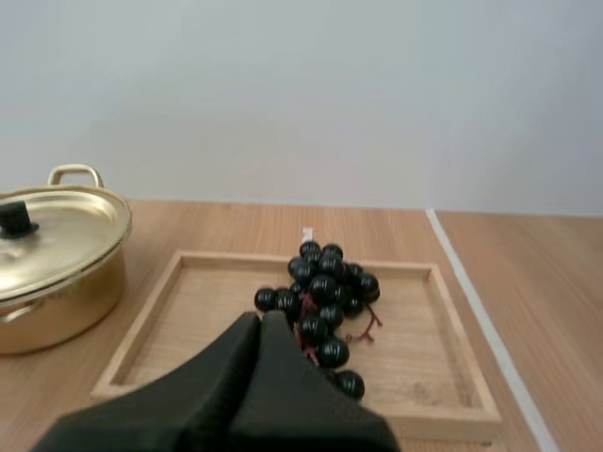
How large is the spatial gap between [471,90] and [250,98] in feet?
0.828

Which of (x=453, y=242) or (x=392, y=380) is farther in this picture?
(x=453, y=242)

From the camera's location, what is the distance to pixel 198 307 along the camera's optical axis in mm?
324

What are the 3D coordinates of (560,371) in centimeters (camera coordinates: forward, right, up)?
(28.2, 19.9, -11.1)

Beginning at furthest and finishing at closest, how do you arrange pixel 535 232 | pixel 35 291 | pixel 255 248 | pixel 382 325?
pixel 535 232, pixel 255 248, pixel 382 325, pixel 35 291

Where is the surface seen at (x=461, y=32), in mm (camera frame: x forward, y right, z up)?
(380, 164, 206)

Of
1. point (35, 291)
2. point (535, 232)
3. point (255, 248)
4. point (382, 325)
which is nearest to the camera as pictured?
point (35, 291)

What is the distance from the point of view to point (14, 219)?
0.932 ft

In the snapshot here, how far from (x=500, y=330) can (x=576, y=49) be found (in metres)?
0.310

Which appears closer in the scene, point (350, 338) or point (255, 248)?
point (350, 338)

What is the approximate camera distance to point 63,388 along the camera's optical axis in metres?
0.263

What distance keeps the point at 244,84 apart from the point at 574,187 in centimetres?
43.5

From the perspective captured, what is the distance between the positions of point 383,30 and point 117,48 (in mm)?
292

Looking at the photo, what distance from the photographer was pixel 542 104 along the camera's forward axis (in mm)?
416

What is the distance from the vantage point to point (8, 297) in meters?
0.238

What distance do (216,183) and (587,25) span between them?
1.468ft

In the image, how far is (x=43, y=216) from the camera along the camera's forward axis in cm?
32.1

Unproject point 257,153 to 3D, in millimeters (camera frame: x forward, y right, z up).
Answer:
(463, -59, 95)

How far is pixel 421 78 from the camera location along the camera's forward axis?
0.407 meters

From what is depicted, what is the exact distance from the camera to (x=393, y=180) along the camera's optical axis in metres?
0.474

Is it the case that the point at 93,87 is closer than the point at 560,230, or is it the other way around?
the point at 93,87

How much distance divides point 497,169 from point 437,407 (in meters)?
0.334

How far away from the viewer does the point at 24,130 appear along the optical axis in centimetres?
46.0
